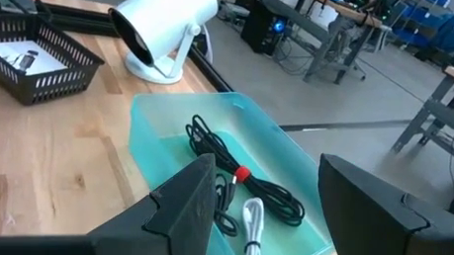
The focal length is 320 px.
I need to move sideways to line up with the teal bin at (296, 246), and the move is 0.05 m right.
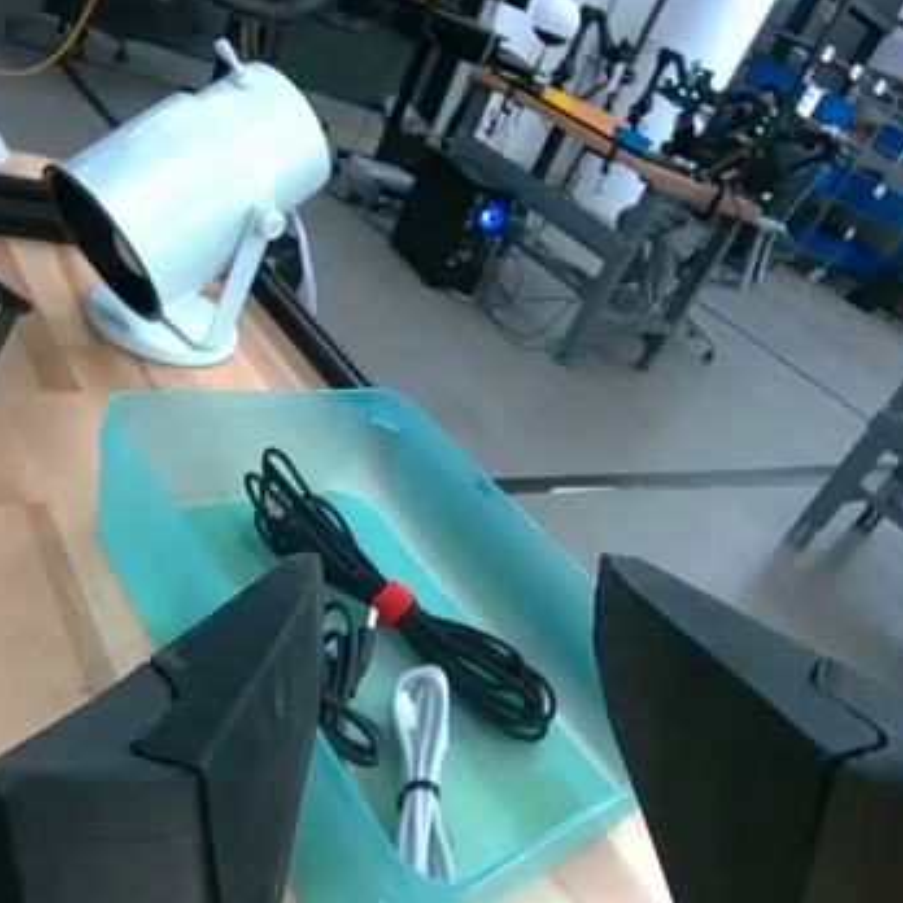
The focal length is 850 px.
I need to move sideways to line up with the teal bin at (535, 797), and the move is 0.05 m right.
